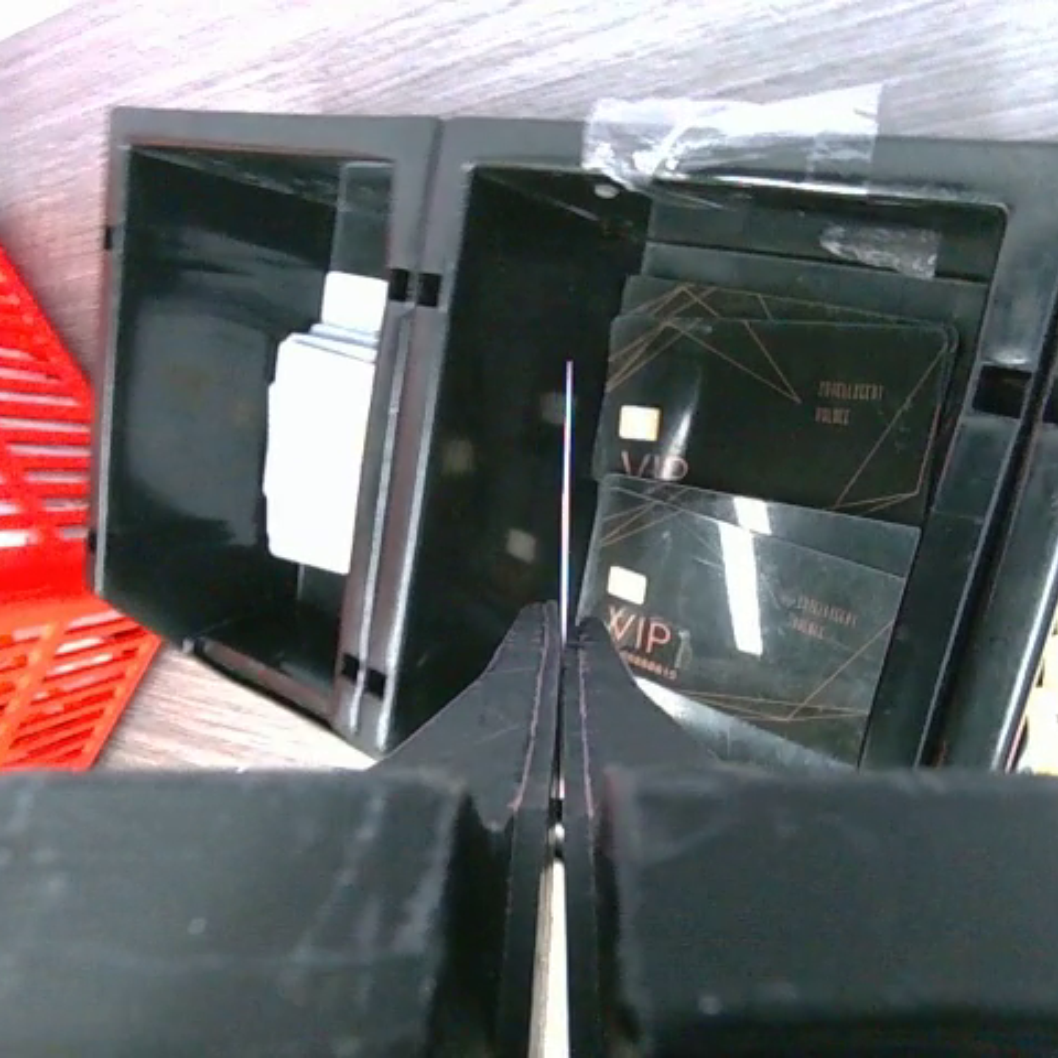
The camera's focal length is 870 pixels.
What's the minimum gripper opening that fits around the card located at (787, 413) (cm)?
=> 4.2 centimetres
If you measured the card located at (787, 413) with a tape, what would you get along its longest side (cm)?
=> 8.2 centimetres
